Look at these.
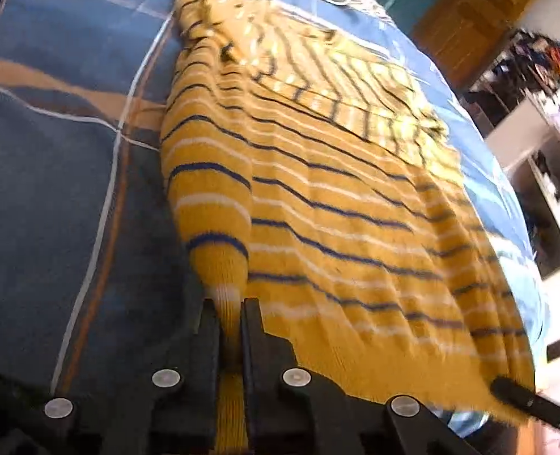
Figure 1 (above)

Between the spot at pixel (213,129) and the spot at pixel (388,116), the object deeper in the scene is the spot at pixel (388,116).
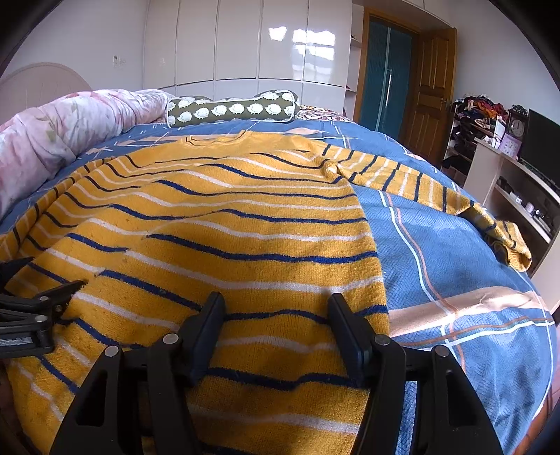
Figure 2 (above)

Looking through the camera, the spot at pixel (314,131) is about 43 cm away.
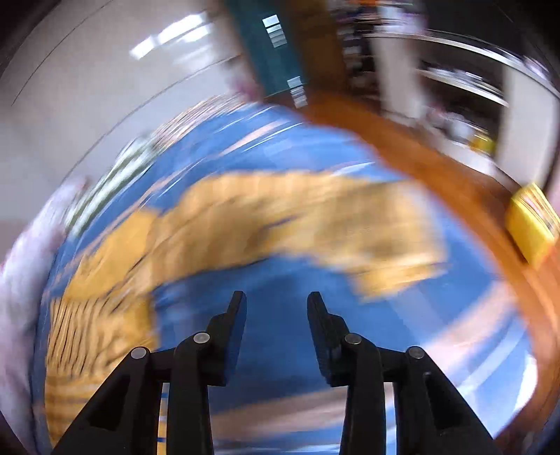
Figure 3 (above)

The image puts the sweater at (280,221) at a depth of 20 cm.
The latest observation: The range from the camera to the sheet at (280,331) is 14 cm.
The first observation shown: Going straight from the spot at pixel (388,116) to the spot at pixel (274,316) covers 32 cm.
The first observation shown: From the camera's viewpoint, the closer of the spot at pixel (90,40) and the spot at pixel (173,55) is the spot at pixel (90,40).
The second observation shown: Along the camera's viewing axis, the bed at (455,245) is 16 cm out.
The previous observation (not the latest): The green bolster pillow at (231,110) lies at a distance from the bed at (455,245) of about 61 cm.
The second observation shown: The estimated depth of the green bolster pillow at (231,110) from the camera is 53 cm.
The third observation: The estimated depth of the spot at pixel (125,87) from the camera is 116 cm.
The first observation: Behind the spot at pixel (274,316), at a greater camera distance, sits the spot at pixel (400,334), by 5 cm.
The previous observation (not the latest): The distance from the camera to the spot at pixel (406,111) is 224 cm.
